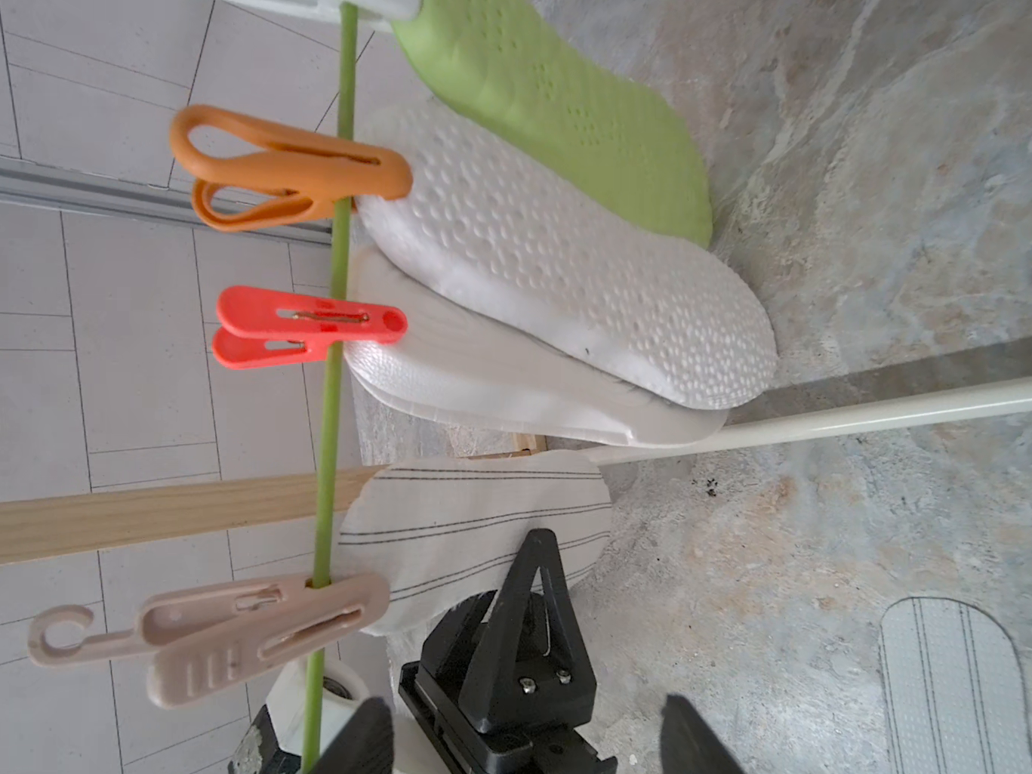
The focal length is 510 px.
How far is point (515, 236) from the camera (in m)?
0.16
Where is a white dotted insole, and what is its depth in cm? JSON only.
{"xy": [503, 239], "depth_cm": 15.4}
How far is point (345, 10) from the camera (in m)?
0.14
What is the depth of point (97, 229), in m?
0.61
